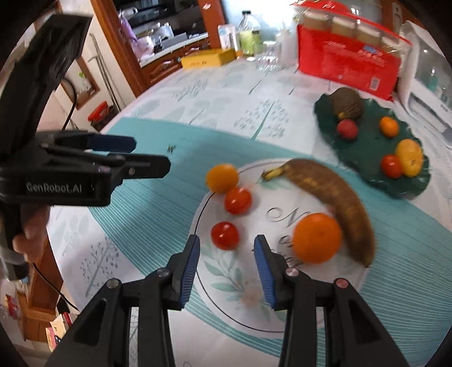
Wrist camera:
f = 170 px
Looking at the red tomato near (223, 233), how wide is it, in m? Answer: 0.026 metres
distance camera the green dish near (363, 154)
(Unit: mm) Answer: I'd estimate 186 millimetres.
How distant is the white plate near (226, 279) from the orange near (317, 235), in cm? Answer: Around 9.3 centimetres, point to point.
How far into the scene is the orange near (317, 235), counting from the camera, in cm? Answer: 12.4 centimetres from the camera.
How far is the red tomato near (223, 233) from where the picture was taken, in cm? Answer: The red tomato near (223, 233) sits about 15.6 centimetres away.
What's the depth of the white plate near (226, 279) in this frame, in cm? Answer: It's roughly 15.2 centimetres from the lens.
